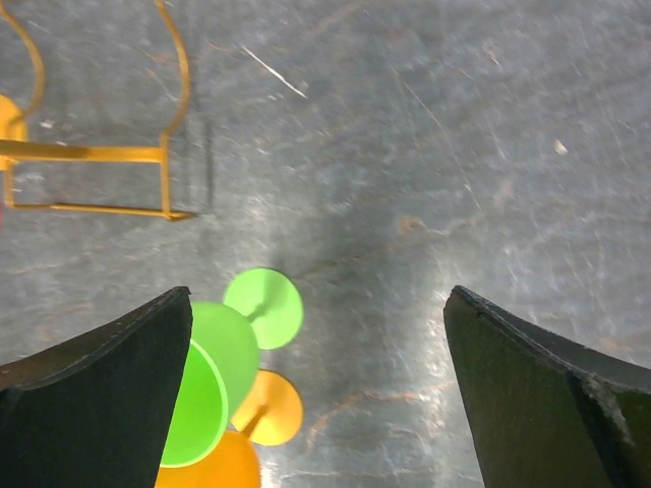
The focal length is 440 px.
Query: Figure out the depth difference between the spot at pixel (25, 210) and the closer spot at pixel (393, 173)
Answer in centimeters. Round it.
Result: Around 8 cm.
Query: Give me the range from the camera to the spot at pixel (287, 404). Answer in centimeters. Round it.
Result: Around 40 cm.
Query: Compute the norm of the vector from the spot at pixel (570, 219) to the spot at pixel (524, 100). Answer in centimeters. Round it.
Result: Around 10 cm.
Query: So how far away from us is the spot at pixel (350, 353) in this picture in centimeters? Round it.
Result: Around 38 cm.
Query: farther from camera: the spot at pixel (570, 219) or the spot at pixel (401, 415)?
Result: The spot at pixel (401, 415).
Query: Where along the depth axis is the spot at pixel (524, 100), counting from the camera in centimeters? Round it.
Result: Around 33 cm.
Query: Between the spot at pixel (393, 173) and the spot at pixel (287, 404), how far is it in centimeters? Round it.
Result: Around 23 cm.
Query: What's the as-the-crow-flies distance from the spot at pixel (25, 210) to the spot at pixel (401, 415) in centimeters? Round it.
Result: Around 41 cm.
